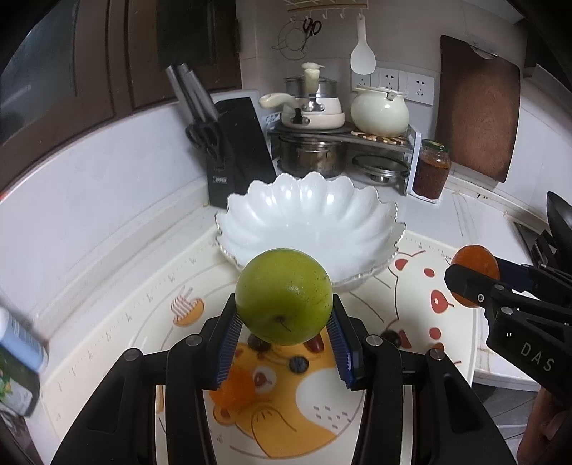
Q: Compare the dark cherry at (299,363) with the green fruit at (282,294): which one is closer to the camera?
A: the green fruit
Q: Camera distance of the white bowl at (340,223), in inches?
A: 15.7 inches
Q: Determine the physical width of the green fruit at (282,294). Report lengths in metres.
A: 0.044 metres
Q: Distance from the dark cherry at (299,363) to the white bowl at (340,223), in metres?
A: 0.268 metres
